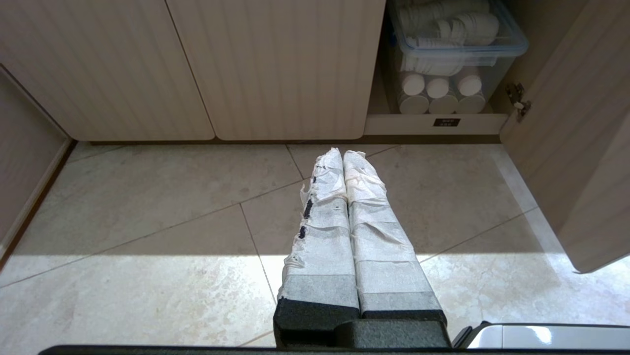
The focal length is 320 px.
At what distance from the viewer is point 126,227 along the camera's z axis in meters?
0.83

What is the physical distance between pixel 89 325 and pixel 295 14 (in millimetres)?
782

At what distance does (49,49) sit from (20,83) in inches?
6.47

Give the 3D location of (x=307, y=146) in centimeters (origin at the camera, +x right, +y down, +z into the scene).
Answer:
(-2.9, -11.3, 98.5)

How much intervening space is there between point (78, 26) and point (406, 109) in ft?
2.60

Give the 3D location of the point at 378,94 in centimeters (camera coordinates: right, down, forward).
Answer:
(18.9, -27.2, 98.0)

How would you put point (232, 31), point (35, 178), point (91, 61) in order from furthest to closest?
point (35, 178)
point (91, 61)
point (232, 31)

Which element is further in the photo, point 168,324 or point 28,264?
point 28,264

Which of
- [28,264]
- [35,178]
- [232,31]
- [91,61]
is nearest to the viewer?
[232,31]

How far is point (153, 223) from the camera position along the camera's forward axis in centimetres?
83.4

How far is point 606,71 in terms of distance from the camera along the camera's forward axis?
59.1 cm

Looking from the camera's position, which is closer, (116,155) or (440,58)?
(440,58)

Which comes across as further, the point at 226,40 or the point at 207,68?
the point at 207,68

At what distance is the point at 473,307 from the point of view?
0.71 metres

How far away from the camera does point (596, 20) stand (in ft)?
1.99

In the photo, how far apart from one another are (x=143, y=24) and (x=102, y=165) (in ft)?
1.62

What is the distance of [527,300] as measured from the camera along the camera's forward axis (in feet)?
2.37

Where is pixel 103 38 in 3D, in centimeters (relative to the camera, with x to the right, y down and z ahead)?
(-44.1, -30.1, 65.9)

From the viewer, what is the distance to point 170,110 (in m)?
0.83

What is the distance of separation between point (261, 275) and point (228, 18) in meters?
0.56

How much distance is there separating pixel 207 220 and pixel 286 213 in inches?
8.14

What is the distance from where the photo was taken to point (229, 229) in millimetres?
826

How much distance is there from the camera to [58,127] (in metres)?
0.92
